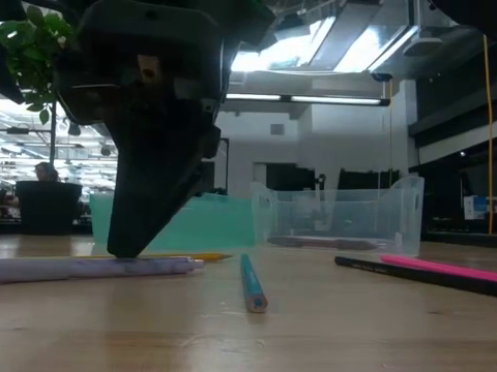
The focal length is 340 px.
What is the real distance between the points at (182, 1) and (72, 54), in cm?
9.3
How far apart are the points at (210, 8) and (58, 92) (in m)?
0.118
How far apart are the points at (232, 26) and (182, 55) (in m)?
0.123
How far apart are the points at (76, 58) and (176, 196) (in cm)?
10.5
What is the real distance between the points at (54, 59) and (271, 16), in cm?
16.3
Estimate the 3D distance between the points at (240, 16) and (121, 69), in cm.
10.2
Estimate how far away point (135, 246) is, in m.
0.212
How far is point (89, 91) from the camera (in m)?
0.221
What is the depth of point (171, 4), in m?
0.275
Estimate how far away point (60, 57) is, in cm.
19.9
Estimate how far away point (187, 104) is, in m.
0.190
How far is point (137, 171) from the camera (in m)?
0.197
